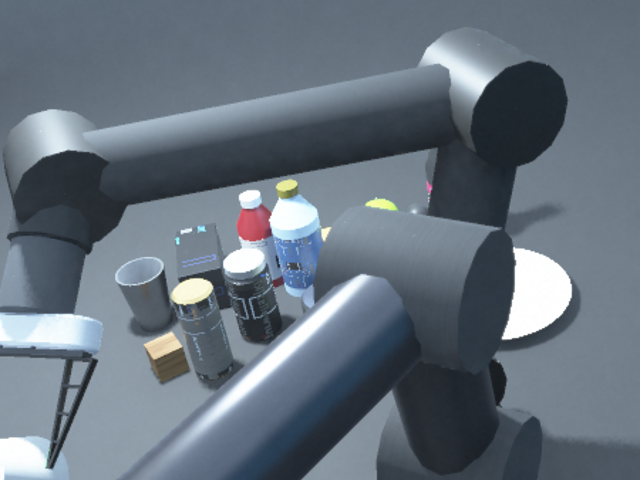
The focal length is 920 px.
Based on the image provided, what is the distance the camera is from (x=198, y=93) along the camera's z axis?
6.798ft

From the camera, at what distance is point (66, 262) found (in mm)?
879

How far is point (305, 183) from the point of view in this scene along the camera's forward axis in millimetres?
1639

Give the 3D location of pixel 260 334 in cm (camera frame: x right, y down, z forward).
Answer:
(-8.0, 13.0, 126.9)

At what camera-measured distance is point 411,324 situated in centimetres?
63.8

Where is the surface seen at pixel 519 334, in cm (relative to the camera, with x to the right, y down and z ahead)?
(25.8, 12.2, 116.9)

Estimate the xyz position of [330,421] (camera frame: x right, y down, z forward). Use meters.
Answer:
(0.007, 0.120, 0.606)

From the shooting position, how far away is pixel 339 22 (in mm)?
2318

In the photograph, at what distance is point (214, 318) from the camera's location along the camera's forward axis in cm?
118.5

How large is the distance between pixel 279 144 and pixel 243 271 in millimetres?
389

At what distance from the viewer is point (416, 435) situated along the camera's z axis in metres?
0.763

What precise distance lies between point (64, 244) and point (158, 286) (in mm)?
429

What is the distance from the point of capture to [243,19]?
8.042 feet

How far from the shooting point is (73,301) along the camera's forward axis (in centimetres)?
88.7
